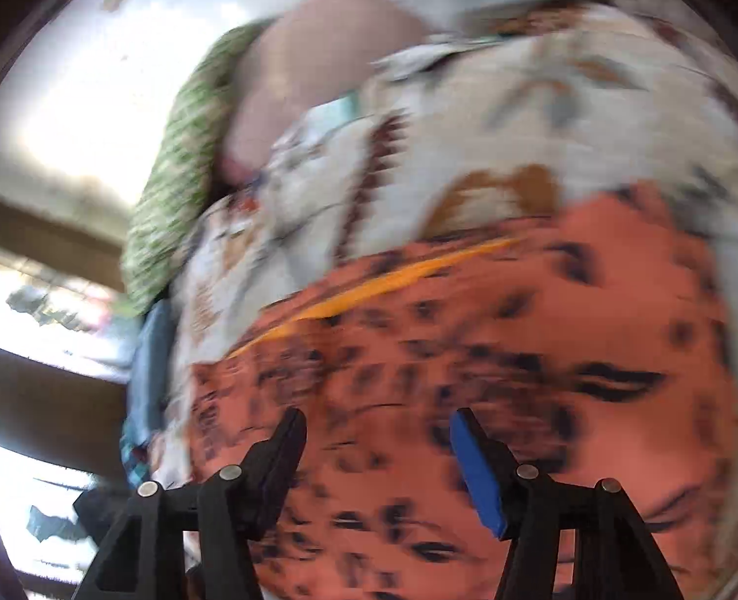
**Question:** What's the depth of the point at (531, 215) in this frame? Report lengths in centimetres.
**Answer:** From the lens, the point at (531, 215) is about 17.9 cm away.

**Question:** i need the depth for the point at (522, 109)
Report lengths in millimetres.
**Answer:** In this image, the depth of the point at (522, 109) is roughly 206 mm.

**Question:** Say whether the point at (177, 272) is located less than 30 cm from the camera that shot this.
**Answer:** no

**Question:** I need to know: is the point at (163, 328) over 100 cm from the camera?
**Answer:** no

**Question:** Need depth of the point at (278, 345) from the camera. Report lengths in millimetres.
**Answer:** The point at (278, 345) appears at a camera distance of 266 mm.

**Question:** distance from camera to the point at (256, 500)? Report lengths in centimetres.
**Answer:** The estimated depth of the point at (256, 500) from the camera is 6.2 cm.

